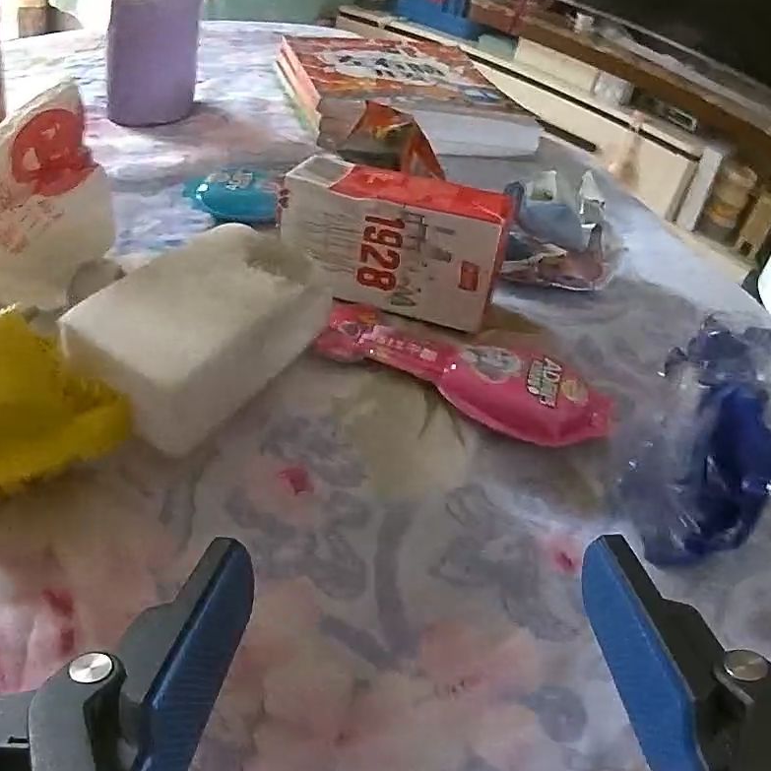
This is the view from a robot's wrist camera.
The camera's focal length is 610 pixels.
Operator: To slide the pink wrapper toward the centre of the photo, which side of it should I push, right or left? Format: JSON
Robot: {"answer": "right"}
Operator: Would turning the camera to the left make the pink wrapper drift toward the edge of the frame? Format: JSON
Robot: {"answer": "yes"}
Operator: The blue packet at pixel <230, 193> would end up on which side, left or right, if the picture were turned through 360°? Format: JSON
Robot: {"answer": "left"}
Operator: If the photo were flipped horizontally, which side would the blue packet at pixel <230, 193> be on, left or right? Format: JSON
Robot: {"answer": "right"}
